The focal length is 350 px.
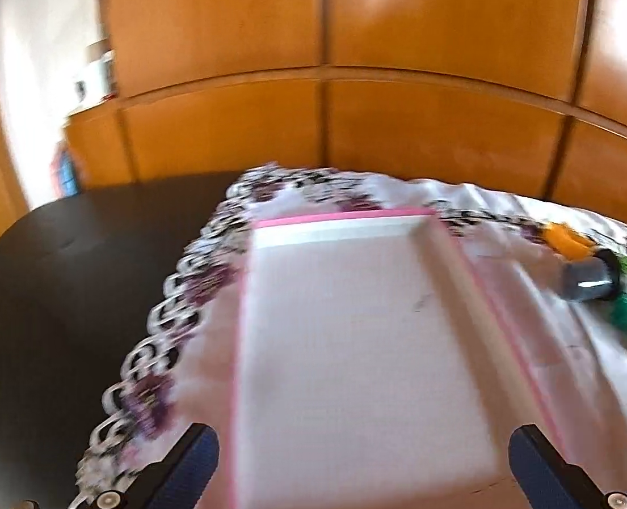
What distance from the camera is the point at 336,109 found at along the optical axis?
506 millimetres

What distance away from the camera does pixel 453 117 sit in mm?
472

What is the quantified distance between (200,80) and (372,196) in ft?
1.15

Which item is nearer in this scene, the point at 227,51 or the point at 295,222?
the point at 295,222

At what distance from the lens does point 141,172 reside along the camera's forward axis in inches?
24.73

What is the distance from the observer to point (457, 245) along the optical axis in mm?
299

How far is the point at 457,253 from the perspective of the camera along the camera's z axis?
0.29m

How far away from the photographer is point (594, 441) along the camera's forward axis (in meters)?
0.16

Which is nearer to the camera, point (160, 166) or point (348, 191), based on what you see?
point (348, 191)

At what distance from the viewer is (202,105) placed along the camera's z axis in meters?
0.53

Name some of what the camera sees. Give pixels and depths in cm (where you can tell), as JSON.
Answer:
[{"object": "dark table", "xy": [54, 296]}, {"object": "shallow pink-edged cardboard box", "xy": [360, 370], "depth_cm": 23.6}, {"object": "grey cup", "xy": [590, 282], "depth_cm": 26.3}]

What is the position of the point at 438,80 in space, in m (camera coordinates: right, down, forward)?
(0.170, -0.266, 0.446)

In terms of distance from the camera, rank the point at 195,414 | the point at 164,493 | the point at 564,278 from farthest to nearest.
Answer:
the point at 564,278
the point at 195,414
the point at 164,493

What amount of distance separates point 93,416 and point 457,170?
572mm

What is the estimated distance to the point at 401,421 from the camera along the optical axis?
20.0 cm

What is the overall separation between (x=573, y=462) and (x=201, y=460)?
0.23 m

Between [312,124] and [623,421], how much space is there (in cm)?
54.7

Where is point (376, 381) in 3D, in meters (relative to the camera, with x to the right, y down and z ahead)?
(0.043, 0.088, 0.227)
